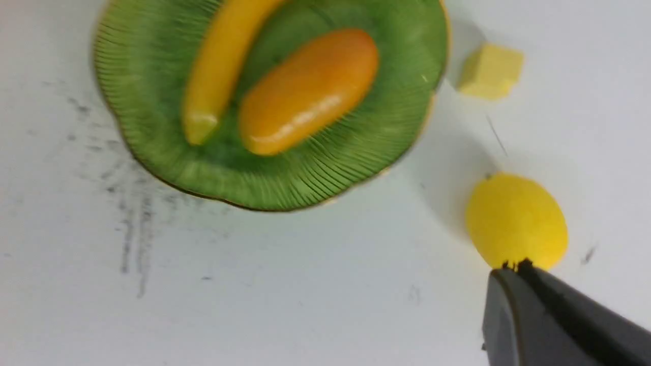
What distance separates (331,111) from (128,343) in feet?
0.73

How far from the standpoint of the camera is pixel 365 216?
1.204 feet

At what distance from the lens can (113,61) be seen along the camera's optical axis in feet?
1.04

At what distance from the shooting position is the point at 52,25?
1.140 feet

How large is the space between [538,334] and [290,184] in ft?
0.84

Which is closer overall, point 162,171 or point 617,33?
point 162,171

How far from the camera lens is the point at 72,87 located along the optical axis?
0.34 meters

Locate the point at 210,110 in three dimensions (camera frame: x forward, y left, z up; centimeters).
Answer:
(30.2, 8.2, 5.3)

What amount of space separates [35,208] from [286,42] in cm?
21.7

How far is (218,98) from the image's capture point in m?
0.30

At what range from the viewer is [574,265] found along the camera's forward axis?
1.273 ft

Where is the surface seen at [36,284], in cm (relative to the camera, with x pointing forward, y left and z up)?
(33.0, 21.2, -6.6)

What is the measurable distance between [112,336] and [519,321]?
1.070ft

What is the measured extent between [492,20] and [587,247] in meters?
0.21

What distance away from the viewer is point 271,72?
0.988 feet

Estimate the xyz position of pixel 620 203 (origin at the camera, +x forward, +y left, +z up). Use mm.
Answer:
(398, -244, -10)

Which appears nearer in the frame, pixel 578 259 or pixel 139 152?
pixel 139 152

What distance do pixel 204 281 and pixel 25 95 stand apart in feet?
0.62

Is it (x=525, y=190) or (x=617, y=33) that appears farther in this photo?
(x=617, y=33)

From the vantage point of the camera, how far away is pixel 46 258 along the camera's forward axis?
0.33 meters

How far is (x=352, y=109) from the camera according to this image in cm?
33.1
